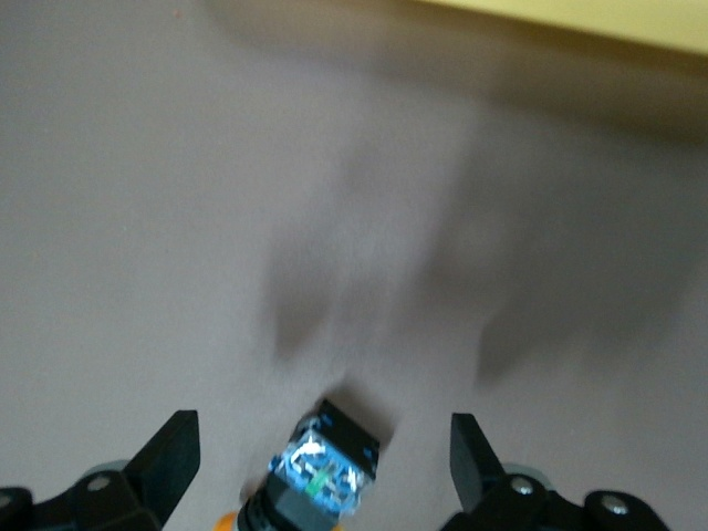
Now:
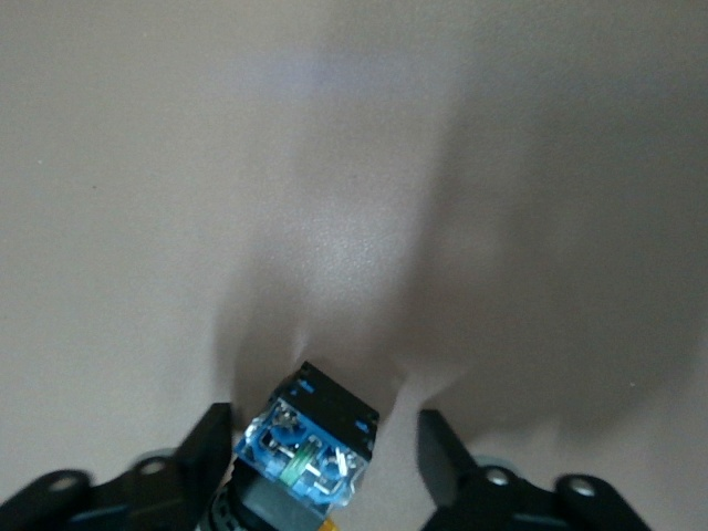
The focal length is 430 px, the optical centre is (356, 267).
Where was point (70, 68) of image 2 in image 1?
[156, 160]
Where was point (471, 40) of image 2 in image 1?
[466, 171]
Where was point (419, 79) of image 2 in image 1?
[426, 195]
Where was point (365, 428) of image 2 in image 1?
[369, 454]
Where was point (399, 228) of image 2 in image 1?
[404, 303]
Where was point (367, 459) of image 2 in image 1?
[372, 478]
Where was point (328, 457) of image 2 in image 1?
[342, 476]
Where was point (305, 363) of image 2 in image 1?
[325, 401]
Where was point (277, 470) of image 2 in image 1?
[302, 484]
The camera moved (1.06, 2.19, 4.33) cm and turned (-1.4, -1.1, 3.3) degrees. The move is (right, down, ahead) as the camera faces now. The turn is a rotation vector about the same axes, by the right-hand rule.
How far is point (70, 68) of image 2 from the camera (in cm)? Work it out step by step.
Same point in image 1: (156, 160)
Lens distortion: small
Corrected for the turn = (156, 160) rotated by (1.4, 1.1, -3.3) degrees = (159, 161)
Shift in y = 161 - 68 = 93 px
Pixels from centre = 161 - 267 = -106 px
Depth = (focal length * move down - pixels from centre * move ahead) / shift = (430 * 2.19 - (-106) * 4.33) / 93 = (941.7 - (-458.98)) / 93 = 1400.68 / 93 = 15.1 cm
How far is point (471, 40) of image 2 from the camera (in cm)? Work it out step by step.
Same point in image 1: (466, 171)
Lens distortion: small
Corrected for the turn = (466, 171) rotated by (1.4, 1.1, -3.3) degrees = (469, 153)
Shift in y = 153 - 40 = 113 px
Pixels from centre = 153 - 267 = -114 px
Depth = (focal length * move down - pixels from centre * move ahead) / shift = (430 * 2.19 - (-114) * 4.33) / 113 = (941.7 - (-493.62)) / 113 = 1435.32 / 113 = 12.7 cm
